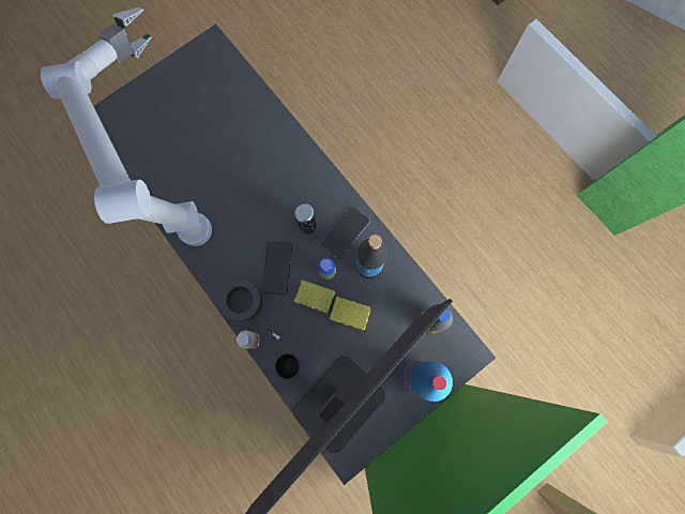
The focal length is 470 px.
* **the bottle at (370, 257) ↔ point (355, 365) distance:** 0.34m
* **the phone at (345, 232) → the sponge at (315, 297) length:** 0.21m
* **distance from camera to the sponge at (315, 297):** 1.32m
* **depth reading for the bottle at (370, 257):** 1.14m
